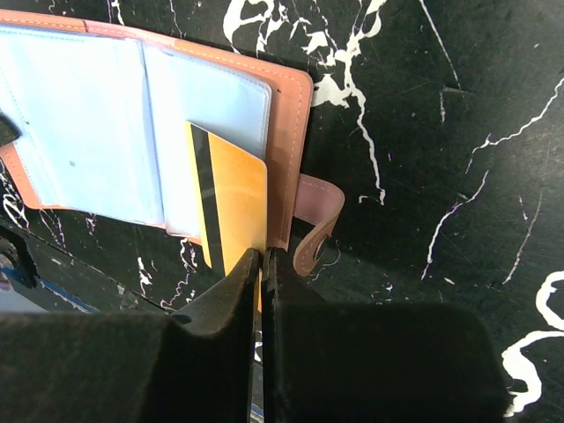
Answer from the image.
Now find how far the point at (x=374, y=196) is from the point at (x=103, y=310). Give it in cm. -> 28.4
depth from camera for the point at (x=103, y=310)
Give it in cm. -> 31.4
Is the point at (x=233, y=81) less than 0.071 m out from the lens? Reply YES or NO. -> NO
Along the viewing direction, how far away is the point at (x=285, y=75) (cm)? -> 12.3
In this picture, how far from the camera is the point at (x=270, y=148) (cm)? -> 13.7
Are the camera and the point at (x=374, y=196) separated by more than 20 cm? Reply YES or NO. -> NO
